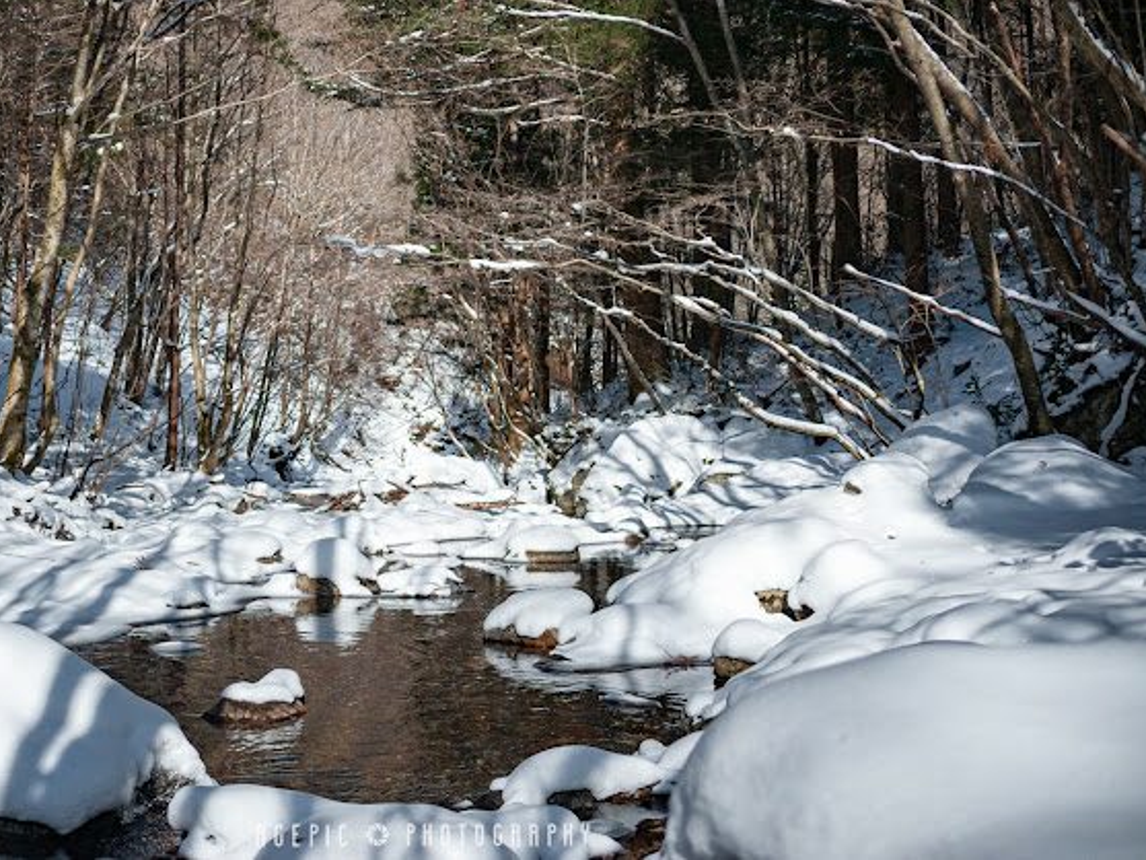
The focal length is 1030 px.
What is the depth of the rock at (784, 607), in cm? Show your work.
Edges: (755, 595), (814, 613)
Real size ≈ 38.5 cm
Size in the image = √((814 - 755)² + (613 - 595)²) = 62 px
Depth = focal length · real size / size in the image = 1030 · 38.5 / 62 = 639.6 cm
